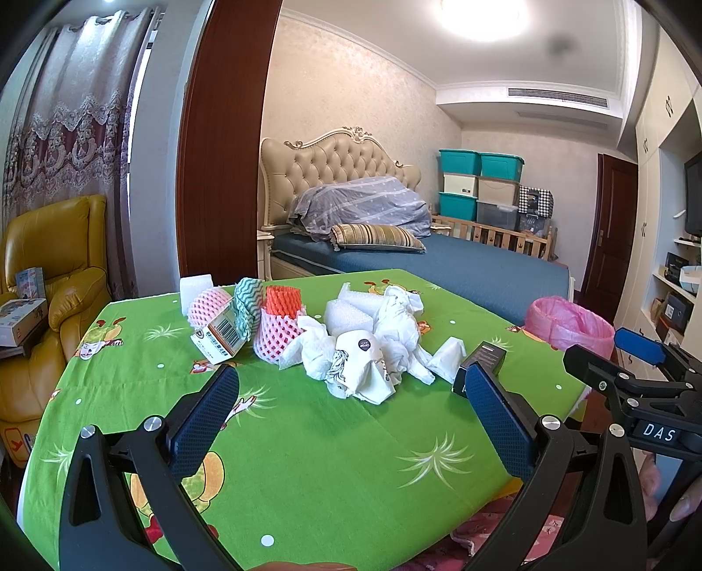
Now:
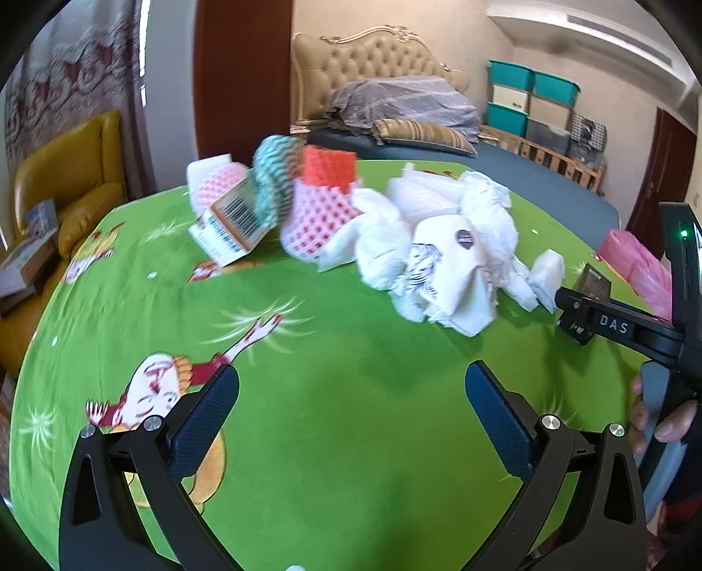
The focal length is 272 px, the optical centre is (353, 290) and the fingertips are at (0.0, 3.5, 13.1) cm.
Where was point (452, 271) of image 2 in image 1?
[356, 365]
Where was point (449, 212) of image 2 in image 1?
[362, 326]
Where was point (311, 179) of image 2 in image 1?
[271, 310]
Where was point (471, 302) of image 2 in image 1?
[373, 383]
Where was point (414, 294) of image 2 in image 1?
[335, 381]
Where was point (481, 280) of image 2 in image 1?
[377, 368]
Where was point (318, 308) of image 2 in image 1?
[279, 392]
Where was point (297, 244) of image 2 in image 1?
[264, 352]
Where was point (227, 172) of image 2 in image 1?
[212, 295]
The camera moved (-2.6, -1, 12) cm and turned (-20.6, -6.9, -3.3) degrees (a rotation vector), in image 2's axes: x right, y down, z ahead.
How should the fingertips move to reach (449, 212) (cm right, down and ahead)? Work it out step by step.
In image 1: (362, 326)
Lens distortion: too large to triangulate
Depth by eye ≈ 23.4 cm
Right of the camera ≈ 8.9 cm
Down from the camera ≈ -7.2 cm
Offset = (right, down, depth) − fingertips = (8.9, -7.2, 23.4) − (0.0, 3.5, 13.1) = (8.9, -10.7, 10.3) cm
Between the fingers? no
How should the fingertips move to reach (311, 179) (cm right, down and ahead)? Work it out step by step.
In image 1: (271, 310)
Lens distortion: too large to triangulate
Depth by eye ≈ 19.4 cm
Right of the camera ≈ -3.2 cm
Down from the camera ≈ -8.5 cm
Offset = (right, down, depth) − fingertips = (-3.2, -8.5, 19.4) − (0.0, 3.5, 13.1) = (-3.2, -12.0, 6.3) cm
Between the fingers? no
